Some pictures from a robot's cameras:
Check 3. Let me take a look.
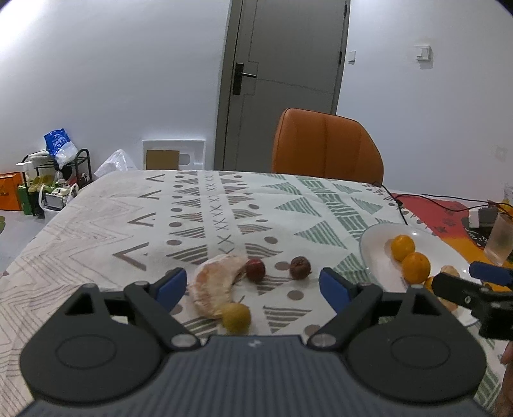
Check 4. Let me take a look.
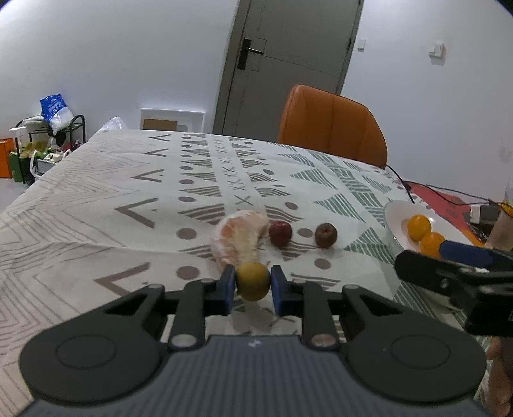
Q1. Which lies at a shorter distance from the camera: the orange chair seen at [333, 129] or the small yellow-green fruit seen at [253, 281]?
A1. Looking at the orange chair seen at [333, 129] and the small yellow-green fruit seen at [253, 281], the camera sits closer to the small yellow-green fruit.

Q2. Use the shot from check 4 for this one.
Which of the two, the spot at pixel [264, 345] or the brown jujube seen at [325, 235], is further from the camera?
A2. From the camera's viewpoint, the farther of the spot at pixel [264, 345] and the brown jujube seen at [325, 235] is the brown jujube seen at [325, 235].

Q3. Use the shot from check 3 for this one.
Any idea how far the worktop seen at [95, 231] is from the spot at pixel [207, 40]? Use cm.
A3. As the crow flies, the worktop seen at [95, 231] to the spot at pixel [207, 40] is 157 centimeters.

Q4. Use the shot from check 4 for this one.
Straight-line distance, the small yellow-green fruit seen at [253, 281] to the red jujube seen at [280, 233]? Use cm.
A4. Taking depth into account, the small yellow-green fruit seen at [253, 281] and the red jujube seen at [280, 233] are 10 centimeters apart.

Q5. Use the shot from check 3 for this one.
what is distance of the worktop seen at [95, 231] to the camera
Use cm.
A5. The worktop seen at [95, 231] is at a depth of 28 centimeters.

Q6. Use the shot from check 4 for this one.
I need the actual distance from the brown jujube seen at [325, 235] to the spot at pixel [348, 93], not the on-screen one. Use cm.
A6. The brown jujube seen at [325, 235] and the spot at pixel [348, 93] are 170 centimeters apart.

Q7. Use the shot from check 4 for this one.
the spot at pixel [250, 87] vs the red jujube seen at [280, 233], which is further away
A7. In terms of distance to the camera, between the spot at pixel [250, 87] and the red jujube seen at [280, 233] the larger belongs to the spot at pixel [250, 87].

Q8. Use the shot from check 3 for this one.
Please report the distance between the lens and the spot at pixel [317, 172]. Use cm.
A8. Relative to the camera, the spot at pixel [317, 172] sits at a depth of 84 centimeters.

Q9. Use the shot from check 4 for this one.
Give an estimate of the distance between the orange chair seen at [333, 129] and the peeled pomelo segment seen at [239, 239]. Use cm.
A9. From the orange chair seen at [333, 129] to the peeled pomelo segment seen at [239, 239] it is 76 centimeters.

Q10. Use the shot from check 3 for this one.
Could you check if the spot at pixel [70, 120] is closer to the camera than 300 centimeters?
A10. Yep

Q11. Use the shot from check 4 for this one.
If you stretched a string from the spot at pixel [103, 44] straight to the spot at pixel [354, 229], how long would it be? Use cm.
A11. Measured point to point, the spot at pixel [103, 44] and the spot at pixel [354, 229] are 185 centimeters apart.

